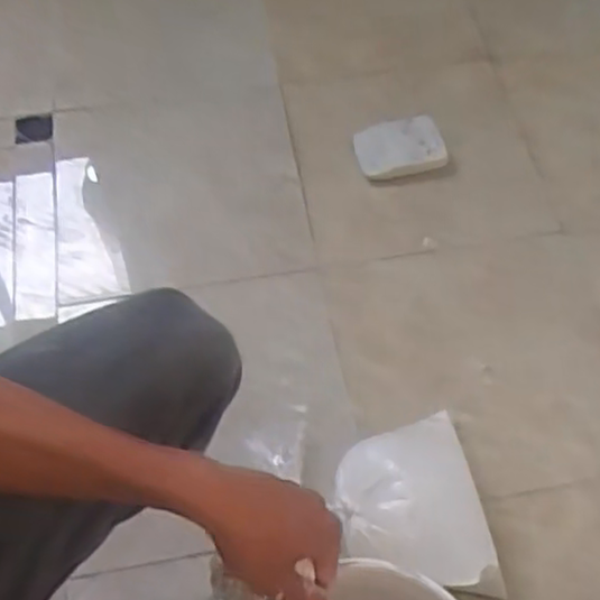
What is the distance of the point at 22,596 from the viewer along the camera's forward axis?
476 millimetres

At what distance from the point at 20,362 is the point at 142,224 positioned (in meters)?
0.450

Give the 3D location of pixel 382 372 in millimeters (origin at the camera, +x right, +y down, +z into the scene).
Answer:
(88, 77, 820)

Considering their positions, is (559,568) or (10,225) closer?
(559,568)

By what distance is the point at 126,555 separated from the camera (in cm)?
72.2

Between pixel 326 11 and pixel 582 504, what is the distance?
79.8 cm

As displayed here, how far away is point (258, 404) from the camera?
801mm

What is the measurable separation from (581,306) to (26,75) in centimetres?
79.6

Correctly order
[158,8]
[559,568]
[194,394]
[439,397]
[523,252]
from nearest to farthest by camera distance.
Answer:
1. [194,394]
2. [559,568]
3. [439,397]
4. [523,252]
5. [158,8]

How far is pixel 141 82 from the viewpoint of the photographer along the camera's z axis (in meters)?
1.181

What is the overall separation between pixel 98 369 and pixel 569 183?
0.649m

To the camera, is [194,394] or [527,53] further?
[527,53]

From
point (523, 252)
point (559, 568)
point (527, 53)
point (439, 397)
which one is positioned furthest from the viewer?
point (527, 53)

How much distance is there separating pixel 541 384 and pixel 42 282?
0.561m

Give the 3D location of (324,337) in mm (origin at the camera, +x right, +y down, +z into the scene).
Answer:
(27, 40, 844)

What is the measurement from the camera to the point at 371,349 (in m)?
0.833

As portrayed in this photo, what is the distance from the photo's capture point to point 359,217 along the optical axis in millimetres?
915

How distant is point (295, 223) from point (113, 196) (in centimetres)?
23.8

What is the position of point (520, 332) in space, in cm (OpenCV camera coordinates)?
(23.9, 3.5, 83.6)

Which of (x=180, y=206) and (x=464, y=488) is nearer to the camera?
(x=464, y=488)

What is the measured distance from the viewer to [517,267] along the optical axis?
2.884 feet

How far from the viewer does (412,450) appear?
2.321 feet

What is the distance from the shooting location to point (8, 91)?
3.469 feet
